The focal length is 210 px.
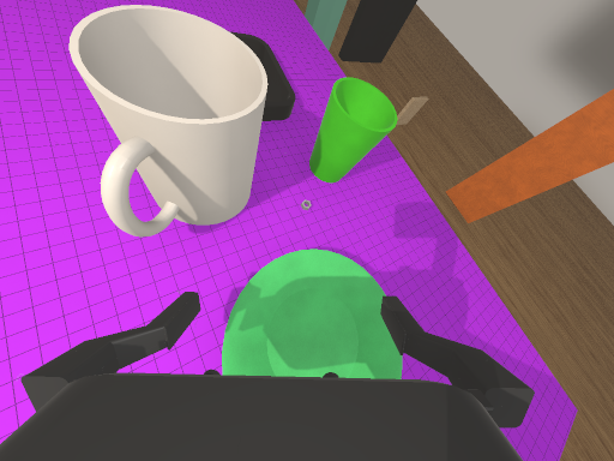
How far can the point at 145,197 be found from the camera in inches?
7.26

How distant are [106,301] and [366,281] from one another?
0.205 meters

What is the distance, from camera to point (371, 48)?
214.2cm

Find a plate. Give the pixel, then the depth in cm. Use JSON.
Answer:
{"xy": [309, 322], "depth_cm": 18.4}

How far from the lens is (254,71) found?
0.133m

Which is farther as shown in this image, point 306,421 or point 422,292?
point 422,292

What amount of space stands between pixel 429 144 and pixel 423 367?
92.01 inches

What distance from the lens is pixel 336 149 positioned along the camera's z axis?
0.207 meters

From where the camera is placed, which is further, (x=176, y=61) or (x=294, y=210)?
(x=294, y=210)

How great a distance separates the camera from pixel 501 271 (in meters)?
1.655

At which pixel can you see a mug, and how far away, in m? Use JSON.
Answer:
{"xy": [178, 84], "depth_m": 0.155}

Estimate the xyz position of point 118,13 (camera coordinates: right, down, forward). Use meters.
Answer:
(-0.097, -0.112, 0.109)

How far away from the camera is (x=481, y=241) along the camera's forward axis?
5.637 ft

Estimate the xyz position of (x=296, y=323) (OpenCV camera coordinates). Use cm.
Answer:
(-0.9, 7.9, 18.0)

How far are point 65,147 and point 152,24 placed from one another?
5.44 inches

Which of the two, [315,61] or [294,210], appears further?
[315,61]

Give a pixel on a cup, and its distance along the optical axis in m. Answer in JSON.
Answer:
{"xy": [348, 133], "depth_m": 0.186}

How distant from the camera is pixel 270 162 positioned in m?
0.243

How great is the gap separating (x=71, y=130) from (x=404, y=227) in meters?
0.355

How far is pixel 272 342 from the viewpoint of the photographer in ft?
0.554
